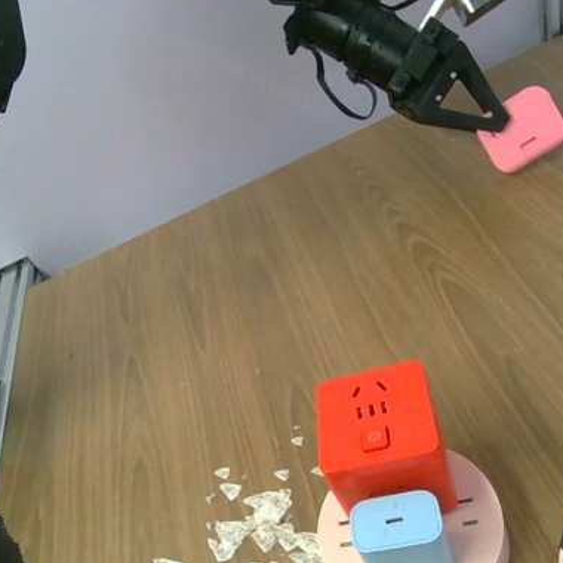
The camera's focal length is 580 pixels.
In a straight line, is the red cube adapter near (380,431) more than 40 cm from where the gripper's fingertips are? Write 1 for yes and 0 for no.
0
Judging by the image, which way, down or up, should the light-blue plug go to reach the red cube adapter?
up
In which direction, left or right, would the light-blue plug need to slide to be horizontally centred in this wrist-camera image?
left
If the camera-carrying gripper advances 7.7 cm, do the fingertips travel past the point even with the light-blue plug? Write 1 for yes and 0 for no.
0
